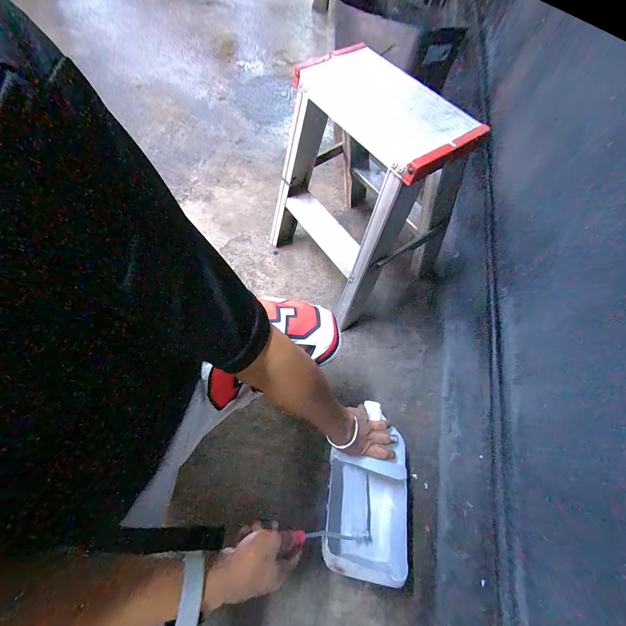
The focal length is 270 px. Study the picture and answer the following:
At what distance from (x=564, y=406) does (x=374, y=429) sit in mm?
369

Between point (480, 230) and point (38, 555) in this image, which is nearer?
point (38, 555)

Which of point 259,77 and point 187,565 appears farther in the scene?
point 259,77

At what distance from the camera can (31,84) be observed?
0.516ft

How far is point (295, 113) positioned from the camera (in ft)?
1.80

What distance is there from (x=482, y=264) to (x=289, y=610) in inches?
32.91

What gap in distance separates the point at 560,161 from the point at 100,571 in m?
0.87

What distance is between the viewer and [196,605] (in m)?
0.28

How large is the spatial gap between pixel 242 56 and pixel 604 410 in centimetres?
196.8

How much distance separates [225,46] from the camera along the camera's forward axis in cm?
133.8

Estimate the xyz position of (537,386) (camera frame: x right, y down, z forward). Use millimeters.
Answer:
(464, 152, 558)

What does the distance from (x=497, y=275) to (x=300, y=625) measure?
0.83 m

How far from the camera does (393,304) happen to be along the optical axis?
77.3cm

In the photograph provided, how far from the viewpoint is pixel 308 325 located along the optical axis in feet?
1.31

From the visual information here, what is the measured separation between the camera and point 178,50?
122.4 centimetres

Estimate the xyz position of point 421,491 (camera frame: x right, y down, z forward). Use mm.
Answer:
(238, 390, 592)

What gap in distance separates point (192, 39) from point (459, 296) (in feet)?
5.50

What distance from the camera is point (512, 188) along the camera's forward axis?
1.768ft

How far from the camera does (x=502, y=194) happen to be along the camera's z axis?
55.5 centimetres

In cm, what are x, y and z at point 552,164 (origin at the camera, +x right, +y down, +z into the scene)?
(42.8, -26.6, 48.3)

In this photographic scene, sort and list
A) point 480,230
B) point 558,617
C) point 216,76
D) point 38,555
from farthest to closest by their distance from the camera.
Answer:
point 216,76
point 480,230
point 558,617
point 38,555

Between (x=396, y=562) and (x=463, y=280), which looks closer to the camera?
(x=396, y=562)

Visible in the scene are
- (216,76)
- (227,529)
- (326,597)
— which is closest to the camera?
(227,529)
